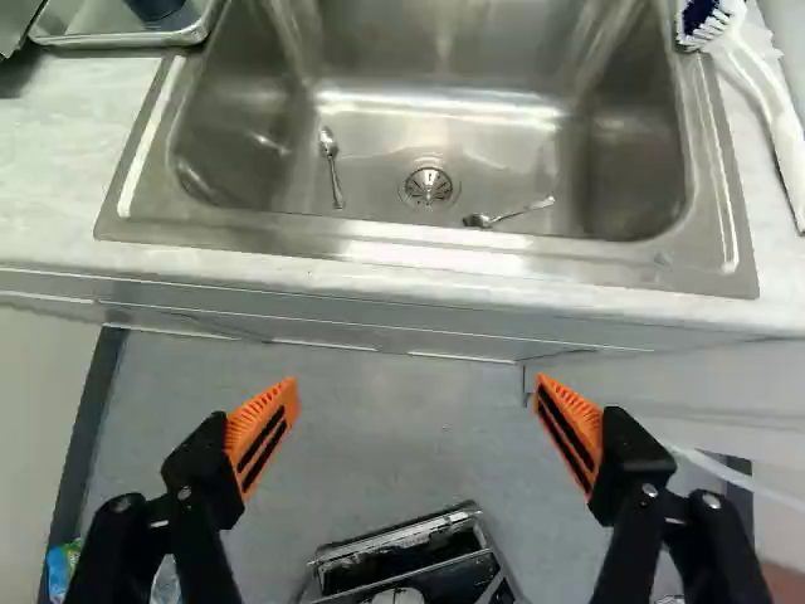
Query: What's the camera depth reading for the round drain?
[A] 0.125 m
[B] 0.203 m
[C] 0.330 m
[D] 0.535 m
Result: [D] 0.535 m
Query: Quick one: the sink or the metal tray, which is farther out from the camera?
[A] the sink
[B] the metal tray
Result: [B] the metal tray
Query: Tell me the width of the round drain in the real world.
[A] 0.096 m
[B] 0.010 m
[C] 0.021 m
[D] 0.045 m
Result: [A] 0.096 m
